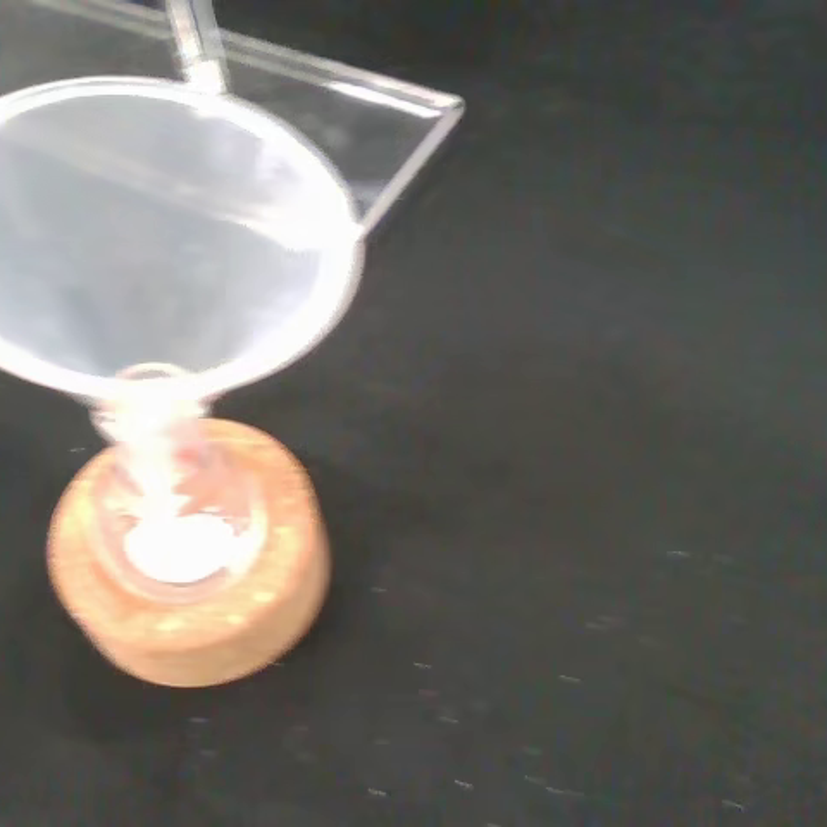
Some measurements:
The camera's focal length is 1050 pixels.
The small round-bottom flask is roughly 8.3 centimeters across.
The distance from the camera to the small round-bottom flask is 29.4 centimeters.
